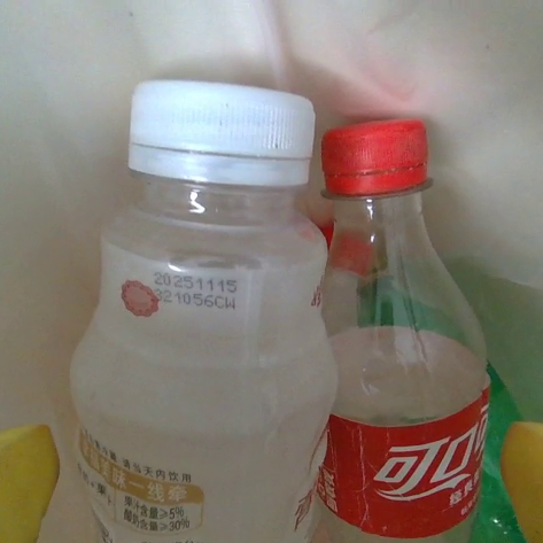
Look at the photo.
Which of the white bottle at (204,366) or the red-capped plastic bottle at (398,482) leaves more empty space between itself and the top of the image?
The red-capped plastic bottle

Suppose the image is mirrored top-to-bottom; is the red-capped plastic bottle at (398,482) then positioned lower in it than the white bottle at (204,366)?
No

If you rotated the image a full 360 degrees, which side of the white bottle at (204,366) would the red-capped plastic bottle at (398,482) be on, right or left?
Right

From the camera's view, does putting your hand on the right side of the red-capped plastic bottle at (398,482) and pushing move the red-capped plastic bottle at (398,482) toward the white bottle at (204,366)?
Yes

